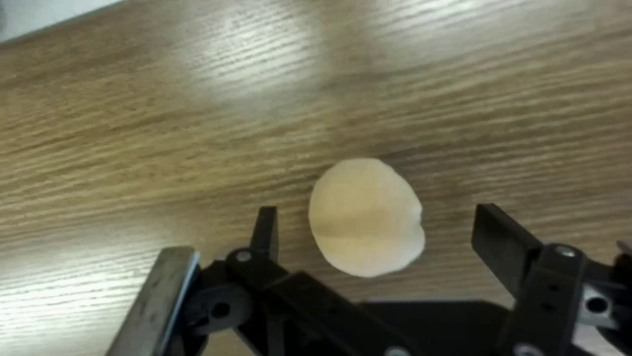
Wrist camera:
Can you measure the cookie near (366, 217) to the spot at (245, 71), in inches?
approximately 3.8 in
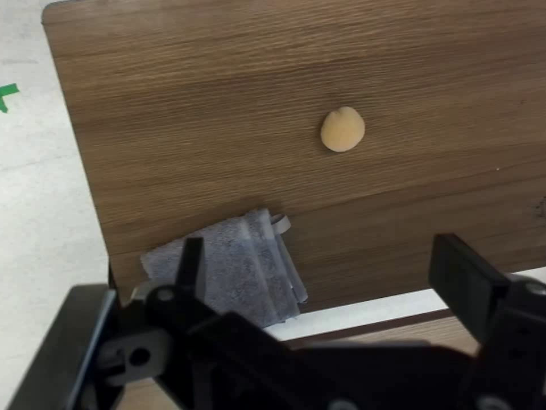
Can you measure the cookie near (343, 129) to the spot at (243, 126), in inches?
approximately 4.9 in
